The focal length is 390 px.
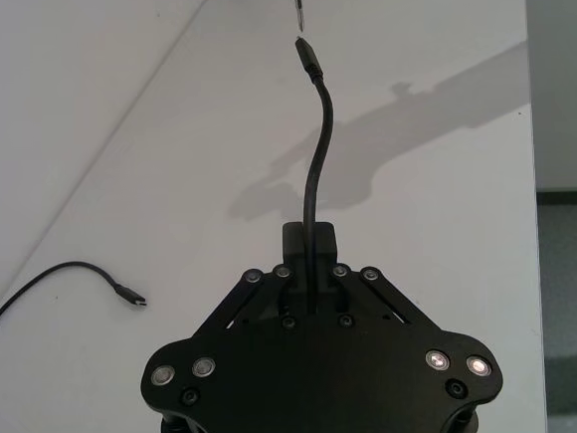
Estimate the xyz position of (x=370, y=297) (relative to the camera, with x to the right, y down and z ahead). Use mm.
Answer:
(30, 30, 144)

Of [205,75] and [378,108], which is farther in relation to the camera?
[205,75]

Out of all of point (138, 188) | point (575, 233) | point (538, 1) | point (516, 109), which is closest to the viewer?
point (516, 109)

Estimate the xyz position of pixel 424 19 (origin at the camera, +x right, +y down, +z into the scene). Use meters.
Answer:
(0.148, -0.214, 0.416)

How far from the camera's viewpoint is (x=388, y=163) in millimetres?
321

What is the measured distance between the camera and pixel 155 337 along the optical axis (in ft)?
1.00

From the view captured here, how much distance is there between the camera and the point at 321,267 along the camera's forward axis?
0.522 ft

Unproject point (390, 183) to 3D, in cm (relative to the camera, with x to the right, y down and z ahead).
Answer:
(8.1, -2.6, 30.9)

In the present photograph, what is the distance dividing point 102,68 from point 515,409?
0.53m

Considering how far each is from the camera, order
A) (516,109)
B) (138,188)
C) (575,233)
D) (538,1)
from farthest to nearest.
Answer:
(575,233) > (538,1) > (138,188) > (516,109)

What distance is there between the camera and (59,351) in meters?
0.33

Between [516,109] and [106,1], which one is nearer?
[516,109]

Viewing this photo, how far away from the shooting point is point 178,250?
35.2cm

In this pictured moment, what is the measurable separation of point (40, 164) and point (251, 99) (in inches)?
9.42

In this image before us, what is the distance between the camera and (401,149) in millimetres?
324

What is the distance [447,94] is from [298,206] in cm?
16.5

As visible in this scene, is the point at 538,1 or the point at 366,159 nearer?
the point at 366,159

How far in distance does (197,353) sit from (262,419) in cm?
2.8

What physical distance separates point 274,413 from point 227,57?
0.52m

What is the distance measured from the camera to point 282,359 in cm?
11.1

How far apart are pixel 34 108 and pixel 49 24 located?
0.09 meters

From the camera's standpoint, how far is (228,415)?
99mm

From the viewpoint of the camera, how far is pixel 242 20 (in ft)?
1.97
